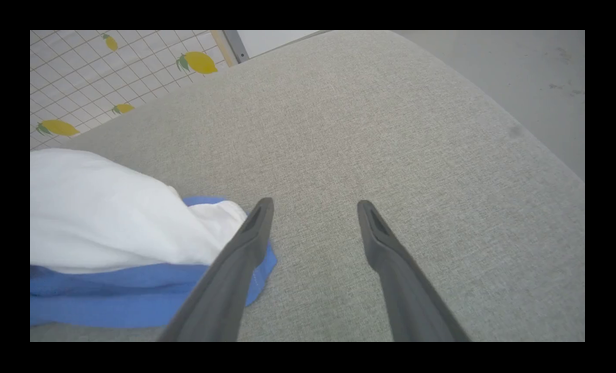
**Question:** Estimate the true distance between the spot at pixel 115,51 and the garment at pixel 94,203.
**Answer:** approximately 80.7 cm

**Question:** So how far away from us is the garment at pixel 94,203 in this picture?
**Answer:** approximately 14.0 cm

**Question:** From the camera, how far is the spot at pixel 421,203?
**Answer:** approximately 17.0 cm

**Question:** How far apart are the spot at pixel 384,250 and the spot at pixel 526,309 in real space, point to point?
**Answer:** approximately 13.0 cm

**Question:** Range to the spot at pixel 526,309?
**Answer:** approximately 12.6 cm

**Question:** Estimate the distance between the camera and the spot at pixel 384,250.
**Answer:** approximately 7.9 cm

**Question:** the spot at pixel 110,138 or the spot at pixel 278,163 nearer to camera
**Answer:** the spot at pixel 278,163

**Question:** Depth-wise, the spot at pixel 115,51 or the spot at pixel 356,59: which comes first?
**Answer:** the spot at pixel 356,59

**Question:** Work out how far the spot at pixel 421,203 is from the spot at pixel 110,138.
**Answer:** approximately 40.3 cm

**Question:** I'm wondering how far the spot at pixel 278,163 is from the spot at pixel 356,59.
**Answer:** approximately 19.6 cm

